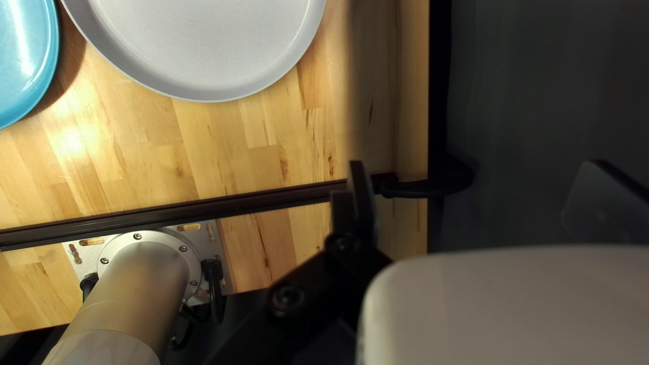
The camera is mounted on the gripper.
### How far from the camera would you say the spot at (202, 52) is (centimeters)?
37.5 cm

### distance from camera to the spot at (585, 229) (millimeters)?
136 mm

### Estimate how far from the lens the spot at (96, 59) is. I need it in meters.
0.368 m

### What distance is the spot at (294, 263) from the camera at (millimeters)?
499 mm

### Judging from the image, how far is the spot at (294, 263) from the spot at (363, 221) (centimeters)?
40.8 cm

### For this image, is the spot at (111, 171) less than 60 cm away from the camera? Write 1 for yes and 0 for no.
1

